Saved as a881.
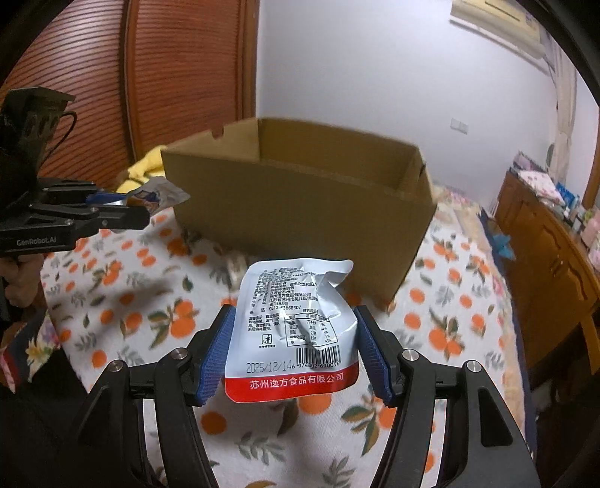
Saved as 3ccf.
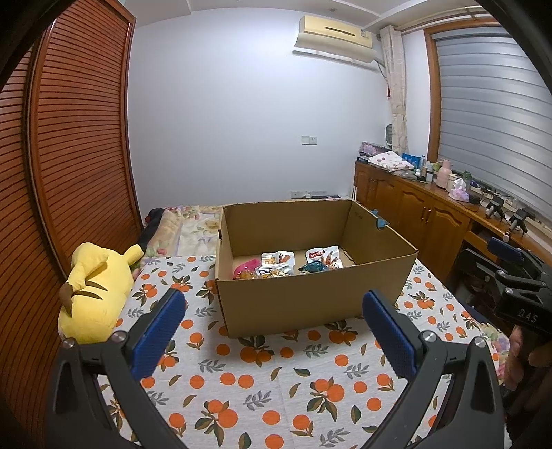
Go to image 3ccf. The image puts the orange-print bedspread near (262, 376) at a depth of 22.9 cm.
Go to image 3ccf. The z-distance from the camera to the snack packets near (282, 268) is 39.9 cm.
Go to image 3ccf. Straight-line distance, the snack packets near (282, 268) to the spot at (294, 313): 13.1 cm.
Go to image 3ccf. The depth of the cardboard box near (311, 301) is 26.7 cm.
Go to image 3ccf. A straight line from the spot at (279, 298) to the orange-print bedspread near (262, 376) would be 11.3 cm long.
